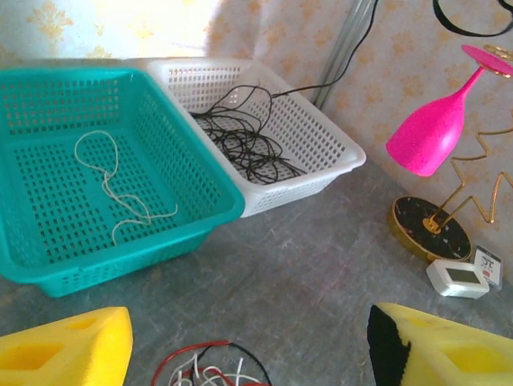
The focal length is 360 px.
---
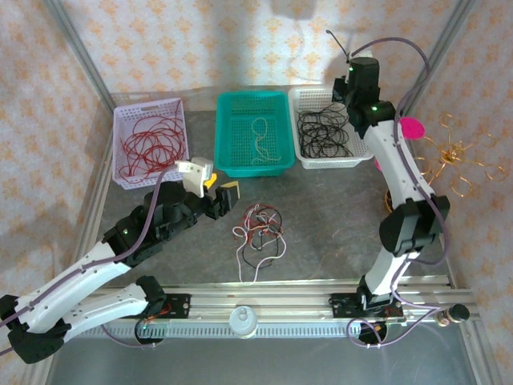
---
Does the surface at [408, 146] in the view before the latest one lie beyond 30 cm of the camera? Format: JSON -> {"answer": true}
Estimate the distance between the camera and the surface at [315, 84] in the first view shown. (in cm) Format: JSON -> {"answer_cm": 93.1}
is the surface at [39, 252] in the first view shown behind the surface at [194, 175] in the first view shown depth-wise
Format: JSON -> {"answer": false}
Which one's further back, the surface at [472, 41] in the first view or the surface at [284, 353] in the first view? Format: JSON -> {"answer": "surface at [472, 41] in the first view"}
